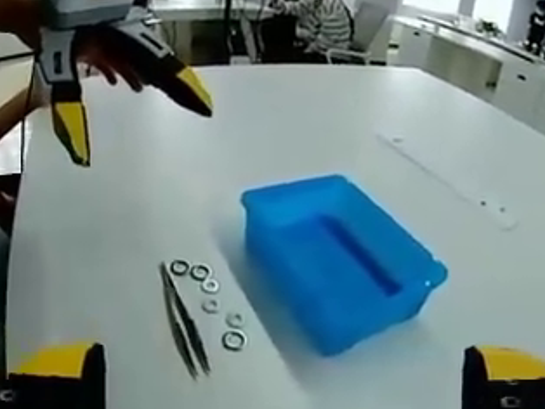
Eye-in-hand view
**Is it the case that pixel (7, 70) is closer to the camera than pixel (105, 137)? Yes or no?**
No.

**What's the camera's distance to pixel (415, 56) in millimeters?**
2956 mm.

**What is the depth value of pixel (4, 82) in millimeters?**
2666 mm.

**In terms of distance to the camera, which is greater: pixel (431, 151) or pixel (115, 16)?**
Pixel (431, 151).

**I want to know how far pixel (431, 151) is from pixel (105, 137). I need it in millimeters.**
547 mm.

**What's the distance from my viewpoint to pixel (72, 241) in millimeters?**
333 mm.

